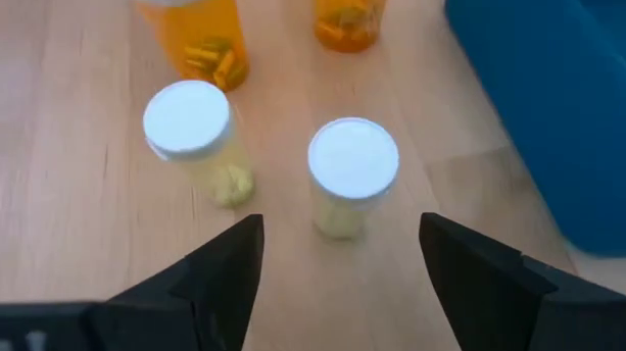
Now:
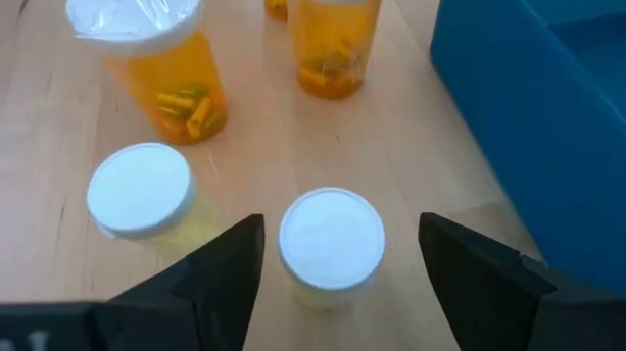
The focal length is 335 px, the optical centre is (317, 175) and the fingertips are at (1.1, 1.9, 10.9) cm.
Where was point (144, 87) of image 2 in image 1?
[175, 37]
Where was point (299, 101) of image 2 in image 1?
[317, 54]
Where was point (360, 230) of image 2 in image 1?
[377, 152]
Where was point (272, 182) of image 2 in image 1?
[292, 129]
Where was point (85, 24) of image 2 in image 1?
out of view
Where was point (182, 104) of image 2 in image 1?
[207, 57]
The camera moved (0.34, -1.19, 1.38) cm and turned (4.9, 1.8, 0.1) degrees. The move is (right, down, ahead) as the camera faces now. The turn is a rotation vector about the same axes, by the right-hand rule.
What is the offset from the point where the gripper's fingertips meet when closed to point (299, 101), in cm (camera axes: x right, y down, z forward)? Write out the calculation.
Same point in image 1: (317, 54)
Lens distortion: small
With the camera's turn undone = (317, 54) rotated by (-4.9, -1.8, -0.1) degrees = (306, 85)
Shift in y = 85 - 101 = -16 px
Pixels from centre = 85 - 175 = -90 px
Depth = (focal length · move down - pixels from centre · move ahead) / shift = (335 · (-1.19) - (-90) · 1.38) / (-16) = (-398.65 - (-124.2)) / (-16) = -274.45 / (-16) = 17.2 cm
Right of the camera = (x - centre x) · depth / focal length = (299 - 317) · 17.2 / 335 = -0.9 cm
Down from the camera = (y - centre y) · depth / focal length = (101 - 175) · 17.2 / 335 = -3.8 cm
From the fingertips = (right, down, depth) - fingertips = (-0.9, -3.8, 17.2) - (1.1, 1.9, 10.9) = (-2.0, -5.7, 6.3) cm
Would closing now pinch that exact spot? no
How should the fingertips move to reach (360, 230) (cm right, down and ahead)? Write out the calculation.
Same point in image 1: (377, 152)
Lens distortion: small
With the camera's turn undone = (377, 152) rotated by (-4.9, -1.8, -0.1) degrees = (366, 181)
Shift in y = 181 - 230 = -49 px
Pixels from centre = 181 - 175 = 6 px
Depth = (focal length · move down - pixels from centre · move ahead) / shift = (335 · (-1.19) - 6 · 1.38) / (-49) = (-398.65 - 8.28) / (-49) = -406.93 / (-49) = 8.3 cm
Right of the camera = (x - centre x) · depth / focal length = (360 - 317) · 8.3 / 335 = 1.1 cm
Down from the camera = (y - centre y) · depth / focal length = (230 - 175) · 8.3 / 335 = 1.4 cm
From the fingertips = (right, down, depth) - fingertips = (1.1, 1.4, 8.3) - (1.1, 1.9, 10.9) = (0.0, -0.5, -2.6) cm
Would closing now pinch that exact spot? maybe
